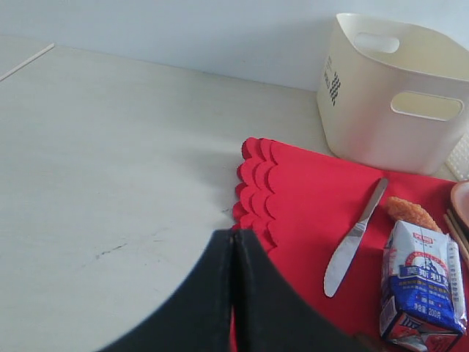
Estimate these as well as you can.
How far are you from the knife at [352, 241]? Measure from the fingertips. Give it in millimetres. A rough figure will do. Reply in plain English.
Answer: The distance separating the knife at [352, 241] from the fingertips is 277 mm.
